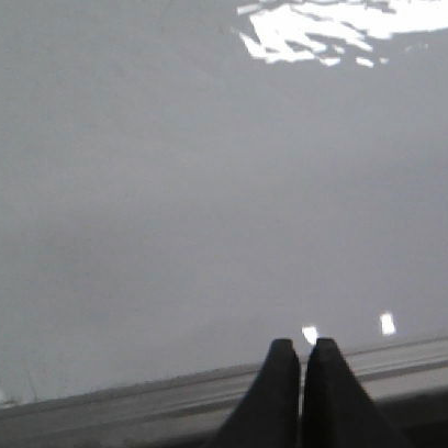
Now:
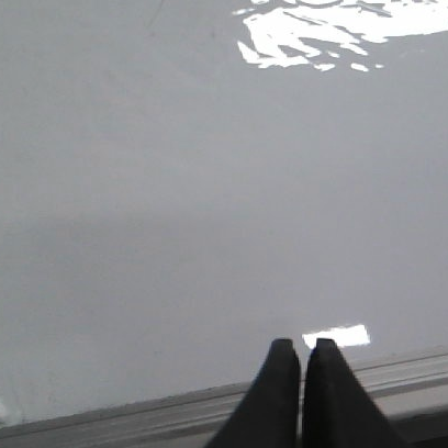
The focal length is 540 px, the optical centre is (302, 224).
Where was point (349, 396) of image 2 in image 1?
on the gripper
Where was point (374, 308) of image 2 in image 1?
[377, 292]
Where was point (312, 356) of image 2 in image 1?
on the gripper
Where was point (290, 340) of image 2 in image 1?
on the gripper
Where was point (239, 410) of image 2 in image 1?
on the gripper
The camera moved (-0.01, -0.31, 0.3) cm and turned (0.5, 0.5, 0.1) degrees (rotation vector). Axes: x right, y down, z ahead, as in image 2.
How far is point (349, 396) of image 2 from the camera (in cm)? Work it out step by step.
Match in image 1: it moves with the camera, so can't triangulate
Depth ≈ 8.8 cm
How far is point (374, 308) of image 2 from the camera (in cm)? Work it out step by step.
Match in image 1: (377, 292)
Lens distortion: small
Corrected for the turn = (377, 292) rotated by (-0.5, -0.5, -0.1) degrees = (372, 297)
Disparity in y = 297 - 308 = -11 px
Pixels from centre = 297 - 224 = 73 px
Depth = (focal length × move down - pixels from centre × move ahead) / disparity = (540 × (-0.31) - 73 × 0.3) / (-11) = (-167.4 - 21.9) / (-11) = -189.3 / (-11) = 17.2 cm
